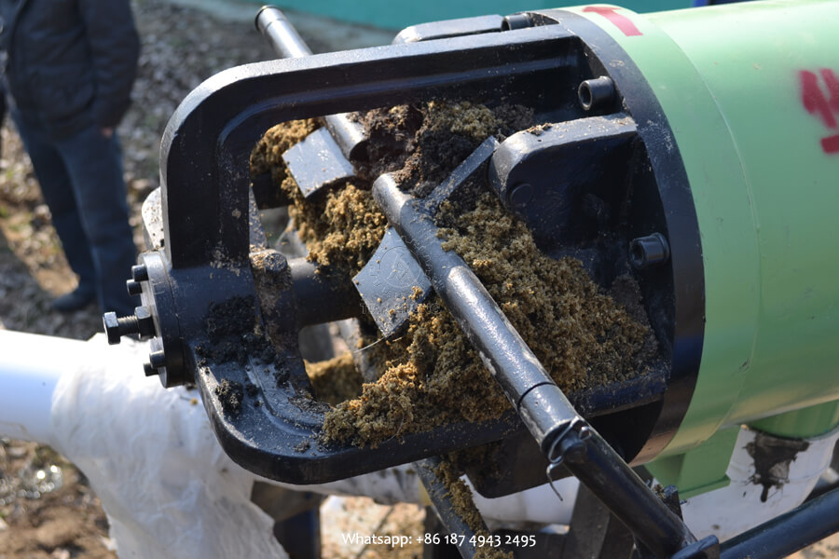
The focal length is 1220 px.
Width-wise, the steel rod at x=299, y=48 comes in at 0.03 meters.
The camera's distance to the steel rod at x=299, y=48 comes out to 1.22 meters.
